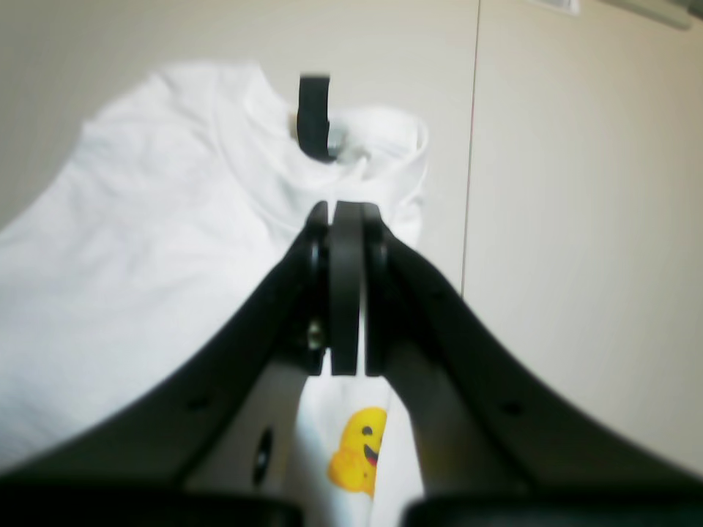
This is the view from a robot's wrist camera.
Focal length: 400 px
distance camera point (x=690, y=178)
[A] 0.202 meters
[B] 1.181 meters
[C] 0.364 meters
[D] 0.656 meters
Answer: C
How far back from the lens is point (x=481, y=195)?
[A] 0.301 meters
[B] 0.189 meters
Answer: A
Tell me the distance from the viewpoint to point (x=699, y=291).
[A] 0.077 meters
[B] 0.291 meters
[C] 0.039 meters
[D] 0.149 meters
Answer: B
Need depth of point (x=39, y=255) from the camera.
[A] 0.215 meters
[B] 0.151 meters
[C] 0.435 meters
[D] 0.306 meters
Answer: A
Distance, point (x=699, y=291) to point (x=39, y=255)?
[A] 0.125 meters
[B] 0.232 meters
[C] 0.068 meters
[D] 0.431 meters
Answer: D
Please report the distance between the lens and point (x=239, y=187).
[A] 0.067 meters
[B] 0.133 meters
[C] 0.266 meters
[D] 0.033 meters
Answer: C
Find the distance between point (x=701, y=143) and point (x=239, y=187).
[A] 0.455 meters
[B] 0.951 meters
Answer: A
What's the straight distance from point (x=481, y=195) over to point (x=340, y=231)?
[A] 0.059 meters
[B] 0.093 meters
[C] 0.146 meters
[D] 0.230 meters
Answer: D
